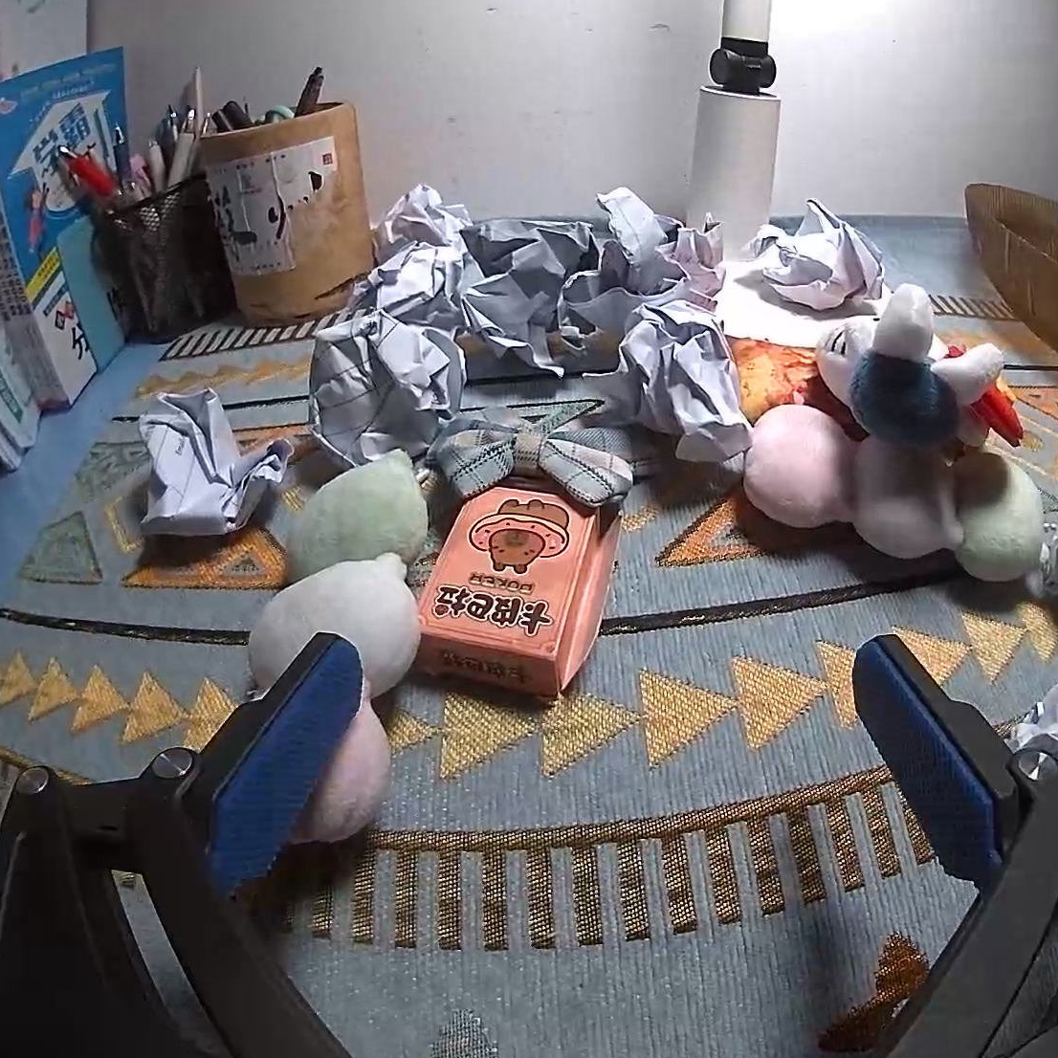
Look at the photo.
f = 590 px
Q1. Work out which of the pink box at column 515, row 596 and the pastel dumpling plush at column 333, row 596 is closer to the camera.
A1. It looks like the pastel dumpling plush is nearer.

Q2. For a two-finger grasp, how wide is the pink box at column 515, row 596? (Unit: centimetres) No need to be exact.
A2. Best guess: 5 cm.

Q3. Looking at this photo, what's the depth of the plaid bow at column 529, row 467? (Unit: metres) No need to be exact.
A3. Close to 0.19 m.

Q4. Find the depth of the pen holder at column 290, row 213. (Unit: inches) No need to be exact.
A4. Somewhere near 10 in.

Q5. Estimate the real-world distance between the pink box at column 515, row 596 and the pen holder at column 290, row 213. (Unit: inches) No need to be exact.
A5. I get 10 in.

